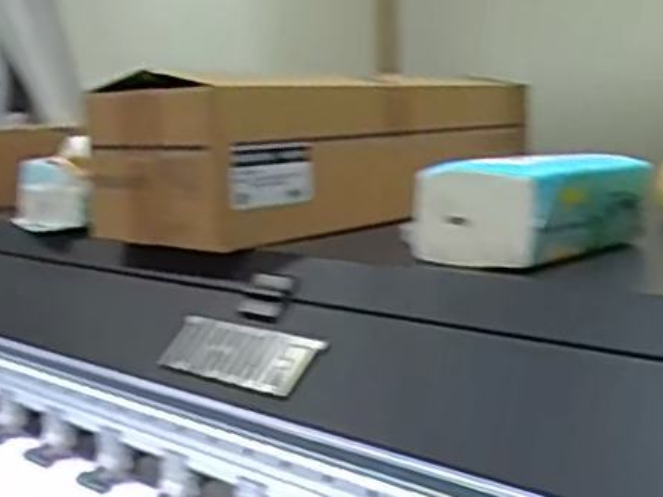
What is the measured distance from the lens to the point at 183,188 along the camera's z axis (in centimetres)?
72.5

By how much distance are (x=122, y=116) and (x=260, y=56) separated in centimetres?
133.5

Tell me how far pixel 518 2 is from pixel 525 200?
1.179 m

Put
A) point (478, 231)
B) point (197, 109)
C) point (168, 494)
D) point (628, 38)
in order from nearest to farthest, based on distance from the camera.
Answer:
point (478, 231) → point (197, 109) → point (168, 494) → point (628, 38)

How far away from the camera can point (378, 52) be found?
6.677 feet

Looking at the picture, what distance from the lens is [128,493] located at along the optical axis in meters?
1.143

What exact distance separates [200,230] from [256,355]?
12.9cm

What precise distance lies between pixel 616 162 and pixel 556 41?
3.508ft

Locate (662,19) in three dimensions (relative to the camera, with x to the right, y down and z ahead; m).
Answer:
(0.592, -0.409, 1.581)

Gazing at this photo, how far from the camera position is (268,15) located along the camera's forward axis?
6.589 feet

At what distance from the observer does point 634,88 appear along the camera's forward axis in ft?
5.344

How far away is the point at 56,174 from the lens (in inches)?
35.33

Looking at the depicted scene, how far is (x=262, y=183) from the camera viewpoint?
2.422ft

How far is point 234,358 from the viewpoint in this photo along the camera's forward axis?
26.25 inches

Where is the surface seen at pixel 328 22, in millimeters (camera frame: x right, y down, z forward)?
(-7, -512, 2012)

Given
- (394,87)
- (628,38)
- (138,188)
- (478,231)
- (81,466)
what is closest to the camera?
(478,231)

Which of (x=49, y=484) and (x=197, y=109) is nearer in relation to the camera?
(x=197, y=109)

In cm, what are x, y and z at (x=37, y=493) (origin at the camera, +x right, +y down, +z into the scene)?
(-39.0, 32.4, 117.7)

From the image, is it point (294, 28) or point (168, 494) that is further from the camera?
point (294, 28)

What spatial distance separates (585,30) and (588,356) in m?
0.956

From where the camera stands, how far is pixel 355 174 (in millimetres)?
874

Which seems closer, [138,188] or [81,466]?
[138,188]

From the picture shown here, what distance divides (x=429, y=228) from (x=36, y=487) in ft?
2.653
